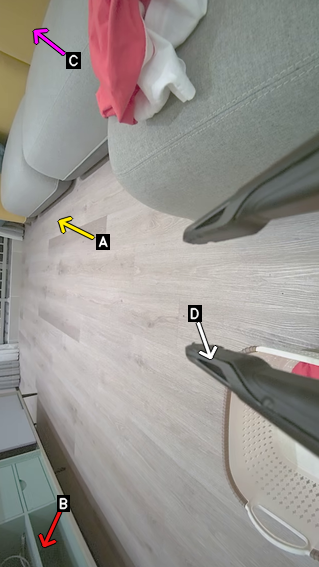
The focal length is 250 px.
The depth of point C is 49 inches.
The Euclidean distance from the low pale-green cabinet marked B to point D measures 72 inches.
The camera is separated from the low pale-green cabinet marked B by 46 inches.
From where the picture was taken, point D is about 4 inches away.
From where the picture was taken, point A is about 79 inches away.
